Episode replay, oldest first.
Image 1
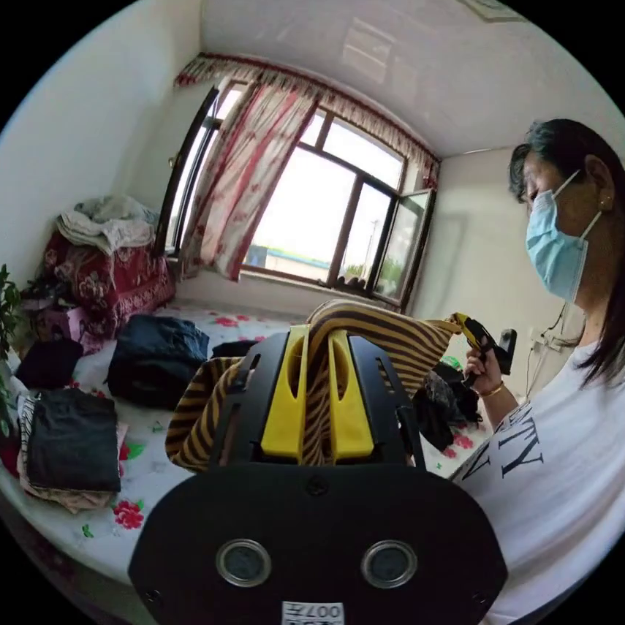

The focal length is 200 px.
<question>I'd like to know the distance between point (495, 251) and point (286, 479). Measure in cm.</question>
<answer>Roughly 252 centimeters.</answer>
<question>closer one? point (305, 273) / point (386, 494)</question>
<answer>That would be point (386, 494).</answer>
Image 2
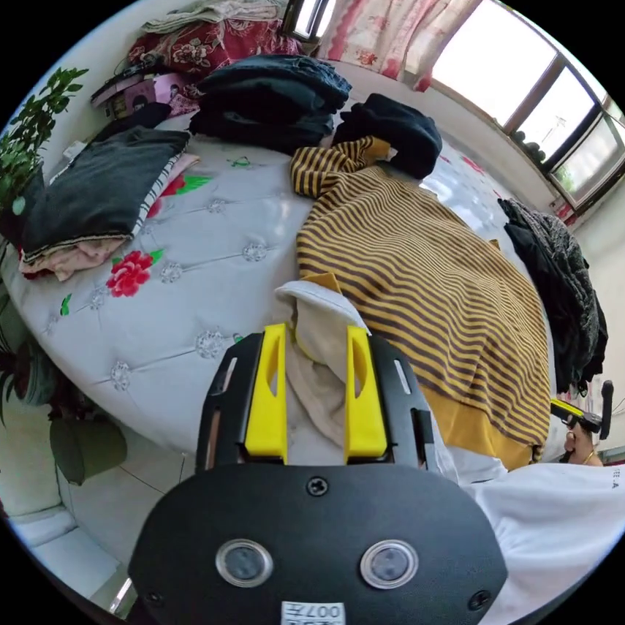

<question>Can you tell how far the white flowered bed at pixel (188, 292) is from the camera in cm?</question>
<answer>Depth: 24 centimeters.</answer>
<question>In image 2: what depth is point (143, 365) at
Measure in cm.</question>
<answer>About 19 centimeters from the camera.</answer>
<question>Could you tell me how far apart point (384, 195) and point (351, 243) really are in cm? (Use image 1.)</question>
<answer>They're about 94 centimeters apart.</answer>
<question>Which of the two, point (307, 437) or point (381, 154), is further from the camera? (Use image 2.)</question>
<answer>It would be point (381, 154).</answer>
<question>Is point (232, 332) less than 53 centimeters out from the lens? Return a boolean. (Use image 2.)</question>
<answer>True</answer>
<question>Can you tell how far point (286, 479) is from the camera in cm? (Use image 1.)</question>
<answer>4 centimeters from the camera.</answer>
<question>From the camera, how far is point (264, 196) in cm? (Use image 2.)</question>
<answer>Its depth is about 35 centimeters.</answer>
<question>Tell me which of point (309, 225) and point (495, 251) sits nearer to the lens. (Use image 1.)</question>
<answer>Point (495, 251) is closer to the camera.</answer>
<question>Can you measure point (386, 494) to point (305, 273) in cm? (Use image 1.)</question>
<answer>274 centimeters</answer>
